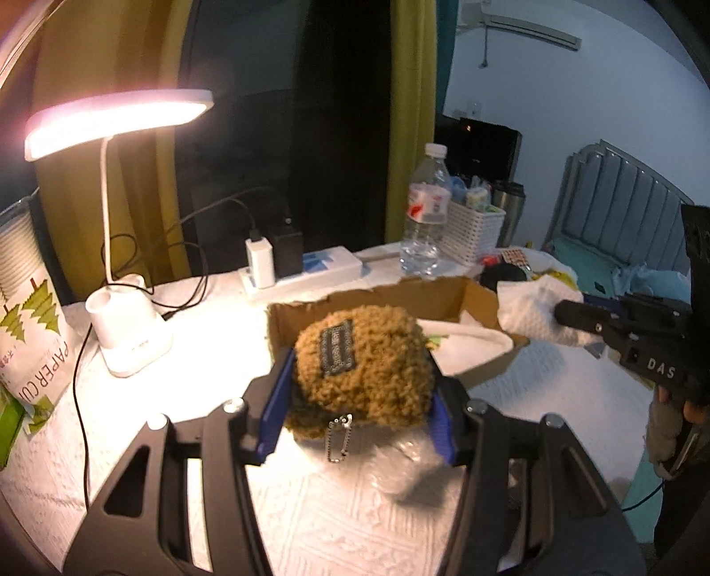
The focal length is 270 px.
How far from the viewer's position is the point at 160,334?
0.901ft

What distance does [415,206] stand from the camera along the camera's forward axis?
392 millimetres

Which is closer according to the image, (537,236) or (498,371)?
(498,371)

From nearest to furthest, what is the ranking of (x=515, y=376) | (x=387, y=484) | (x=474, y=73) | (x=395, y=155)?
1. (x=387, y=484)
2. (x=515, y=376)
3. (x=395, y=155)
4. (x=474, y=73)

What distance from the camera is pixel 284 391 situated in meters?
0.092

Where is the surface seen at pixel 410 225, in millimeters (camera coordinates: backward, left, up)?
(-418, -92, 96)

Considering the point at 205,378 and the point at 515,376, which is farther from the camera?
the point at 515,376

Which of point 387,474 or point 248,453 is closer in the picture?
point 248,453

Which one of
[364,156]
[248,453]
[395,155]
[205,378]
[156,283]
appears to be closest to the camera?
[248,453]

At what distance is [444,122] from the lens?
4.562 ft

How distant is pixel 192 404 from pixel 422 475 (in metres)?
0.222

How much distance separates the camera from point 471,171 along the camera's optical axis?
164.6 centimetres

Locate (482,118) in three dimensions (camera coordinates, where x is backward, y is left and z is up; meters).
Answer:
(-1.635, -1.005, 1.290)

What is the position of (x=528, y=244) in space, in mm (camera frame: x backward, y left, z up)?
(-1860, -1429, 330)

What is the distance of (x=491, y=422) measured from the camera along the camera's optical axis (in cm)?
6.4

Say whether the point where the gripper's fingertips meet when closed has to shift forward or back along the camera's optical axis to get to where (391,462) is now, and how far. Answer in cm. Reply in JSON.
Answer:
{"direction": "forward", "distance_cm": 3.7}

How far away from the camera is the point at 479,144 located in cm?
153.7

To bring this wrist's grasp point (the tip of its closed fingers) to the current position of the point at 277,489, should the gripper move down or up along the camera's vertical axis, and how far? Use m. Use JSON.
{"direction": "down", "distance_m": 0.130}

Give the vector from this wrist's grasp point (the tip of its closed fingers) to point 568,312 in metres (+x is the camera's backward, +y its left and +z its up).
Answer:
(-0.014, -0.150, 0.016)

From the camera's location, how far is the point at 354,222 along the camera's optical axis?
1.147 meters

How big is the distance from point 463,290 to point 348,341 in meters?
0.287

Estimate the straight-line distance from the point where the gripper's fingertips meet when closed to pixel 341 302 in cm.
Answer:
15.8

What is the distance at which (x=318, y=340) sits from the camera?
0.356 feet

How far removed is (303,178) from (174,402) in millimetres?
824

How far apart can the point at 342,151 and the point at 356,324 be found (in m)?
0.987

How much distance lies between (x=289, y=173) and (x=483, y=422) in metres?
0.900

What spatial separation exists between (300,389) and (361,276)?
0.353 meters
